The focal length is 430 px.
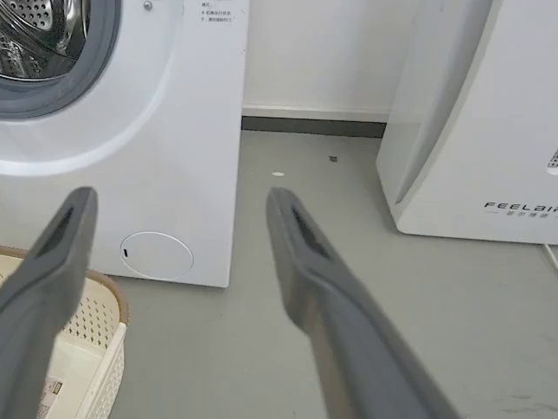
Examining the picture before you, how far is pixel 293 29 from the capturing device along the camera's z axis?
909 mm

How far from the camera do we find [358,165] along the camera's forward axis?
1023 mm

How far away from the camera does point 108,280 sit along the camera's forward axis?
1.668ft

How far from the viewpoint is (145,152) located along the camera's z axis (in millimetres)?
500

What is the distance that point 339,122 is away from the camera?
1.072m

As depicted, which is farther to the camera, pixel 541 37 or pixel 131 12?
pixel 541 37

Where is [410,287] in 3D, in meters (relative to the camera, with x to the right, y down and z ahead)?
(0.208, 0.126, 0.783)

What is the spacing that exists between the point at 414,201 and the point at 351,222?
129 mm

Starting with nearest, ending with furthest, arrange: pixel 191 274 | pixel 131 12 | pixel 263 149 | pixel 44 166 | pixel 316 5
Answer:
pixel 131 12 < pixel 44 166 < pixel 191 274 < pixel 316 5 < pixel 263 149

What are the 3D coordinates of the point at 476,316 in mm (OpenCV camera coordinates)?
(295, 162, 756)

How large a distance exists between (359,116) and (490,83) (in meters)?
0.444

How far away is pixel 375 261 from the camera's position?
0.817 m

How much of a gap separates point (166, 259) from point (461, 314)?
0.466 meters

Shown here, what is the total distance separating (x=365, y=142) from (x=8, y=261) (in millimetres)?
841

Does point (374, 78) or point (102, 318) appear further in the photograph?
point (374, 78)

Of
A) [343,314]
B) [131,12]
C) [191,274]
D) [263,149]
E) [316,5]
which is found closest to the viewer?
[343,314]

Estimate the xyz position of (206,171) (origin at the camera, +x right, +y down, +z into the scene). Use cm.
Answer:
(-9.0, -4.7, 52.5)

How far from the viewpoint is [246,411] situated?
23.18 inches

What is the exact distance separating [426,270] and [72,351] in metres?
0.597

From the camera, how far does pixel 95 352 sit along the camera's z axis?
58.9 centimetres

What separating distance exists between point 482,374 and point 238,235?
41.4 centimetres

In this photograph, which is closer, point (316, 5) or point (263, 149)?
point (316, 5)

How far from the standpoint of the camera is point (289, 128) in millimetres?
1082
